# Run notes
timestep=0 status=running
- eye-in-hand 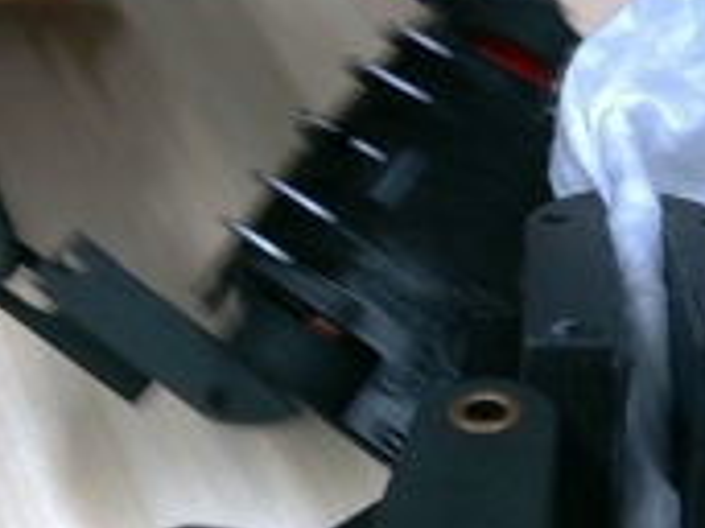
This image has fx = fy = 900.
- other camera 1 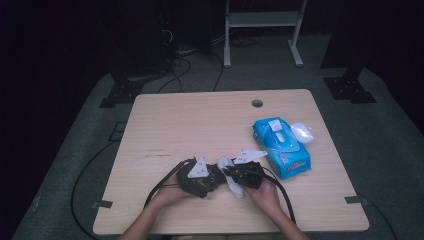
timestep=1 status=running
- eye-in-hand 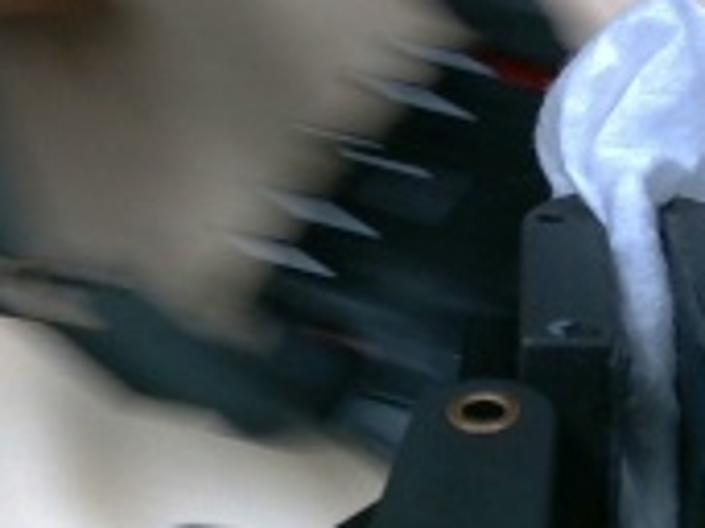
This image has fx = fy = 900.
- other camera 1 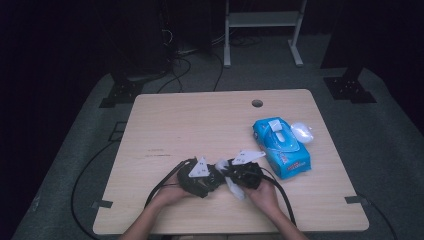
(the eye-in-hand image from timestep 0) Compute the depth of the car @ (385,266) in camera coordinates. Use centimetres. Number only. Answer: 12.4
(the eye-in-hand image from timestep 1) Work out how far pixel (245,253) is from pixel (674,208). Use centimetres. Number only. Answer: 10.1
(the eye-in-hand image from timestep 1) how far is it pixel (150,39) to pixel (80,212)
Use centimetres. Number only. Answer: 4.9
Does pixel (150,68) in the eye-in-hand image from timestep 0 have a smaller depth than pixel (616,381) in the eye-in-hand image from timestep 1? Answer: No.
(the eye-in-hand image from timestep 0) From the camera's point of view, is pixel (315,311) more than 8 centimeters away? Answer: Yes.
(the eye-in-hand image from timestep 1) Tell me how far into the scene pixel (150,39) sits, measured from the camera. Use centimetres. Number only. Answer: 21.6
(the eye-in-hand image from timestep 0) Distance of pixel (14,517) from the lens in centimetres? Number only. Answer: 15.8
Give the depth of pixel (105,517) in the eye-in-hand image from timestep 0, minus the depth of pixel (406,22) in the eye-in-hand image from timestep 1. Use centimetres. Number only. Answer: -5.0
